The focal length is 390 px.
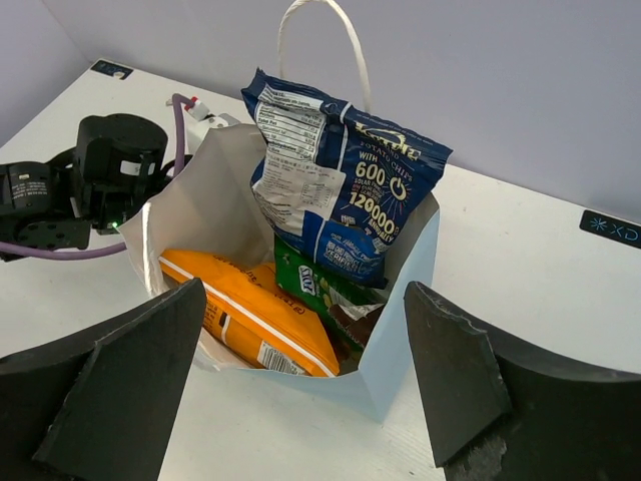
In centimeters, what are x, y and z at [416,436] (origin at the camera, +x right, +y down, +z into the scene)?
(10.3, 20.5, 42.1)

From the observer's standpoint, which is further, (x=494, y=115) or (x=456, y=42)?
(x=494, y=115)

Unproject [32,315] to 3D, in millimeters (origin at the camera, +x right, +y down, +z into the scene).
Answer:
(-421, 100, 566)

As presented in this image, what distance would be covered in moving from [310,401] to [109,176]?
318mm

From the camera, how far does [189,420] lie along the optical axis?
0.46 metres

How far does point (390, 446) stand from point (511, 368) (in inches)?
15.80

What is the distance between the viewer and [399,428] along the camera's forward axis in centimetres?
42.6

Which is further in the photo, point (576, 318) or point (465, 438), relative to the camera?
point (576, 318)

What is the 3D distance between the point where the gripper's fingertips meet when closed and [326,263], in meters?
0.20

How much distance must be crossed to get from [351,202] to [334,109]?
0.07 m

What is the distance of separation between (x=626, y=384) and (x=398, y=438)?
0.43 metres

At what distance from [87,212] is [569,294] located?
53.6 cm

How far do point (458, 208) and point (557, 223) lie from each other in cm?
12.8

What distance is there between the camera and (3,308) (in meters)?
0.58

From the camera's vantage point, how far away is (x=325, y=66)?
0.57 meters

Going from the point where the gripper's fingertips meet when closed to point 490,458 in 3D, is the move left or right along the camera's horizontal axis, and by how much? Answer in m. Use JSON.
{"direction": "right", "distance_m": 0.040}

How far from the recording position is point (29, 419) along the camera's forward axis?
0.06m

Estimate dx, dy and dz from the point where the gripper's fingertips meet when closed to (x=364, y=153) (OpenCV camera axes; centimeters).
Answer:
(3.4, -7.7, 10.5)

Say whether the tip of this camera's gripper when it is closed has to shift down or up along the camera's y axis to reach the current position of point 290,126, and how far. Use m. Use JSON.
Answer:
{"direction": "up", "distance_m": 0.096}

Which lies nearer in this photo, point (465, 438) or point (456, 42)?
point (465, 438)

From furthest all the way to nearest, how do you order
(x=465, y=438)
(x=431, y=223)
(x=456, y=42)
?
(x=456, y=42) > (x=431, y=223) > (x=465, y=438)

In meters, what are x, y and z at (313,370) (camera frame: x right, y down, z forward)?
(-0.005, 0.081, 0.258)

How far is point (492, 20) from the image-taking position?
40.2 cm

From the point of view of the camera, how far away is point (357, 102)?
59.2 centimetres

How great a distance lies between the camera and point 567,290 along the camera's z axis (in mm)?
474

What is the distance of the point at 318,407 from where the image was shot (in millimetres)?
450

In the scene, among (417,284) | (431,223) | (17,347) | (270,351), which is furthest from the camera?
(17,347)
